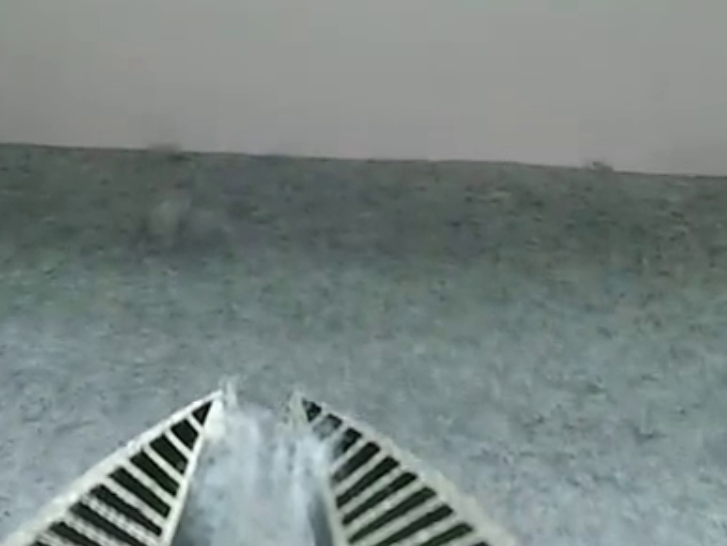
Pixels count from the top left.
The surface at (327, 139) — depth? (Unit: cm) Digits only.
48
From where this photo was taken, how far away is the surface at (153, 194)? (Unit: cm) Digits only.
43
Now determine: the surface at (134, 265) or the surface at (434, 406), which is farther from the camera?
surface at (134, 265)
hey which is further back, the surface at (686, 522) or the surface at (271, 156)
surface at (271, 156)
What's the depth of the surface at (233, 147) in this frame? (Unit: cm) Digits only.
48
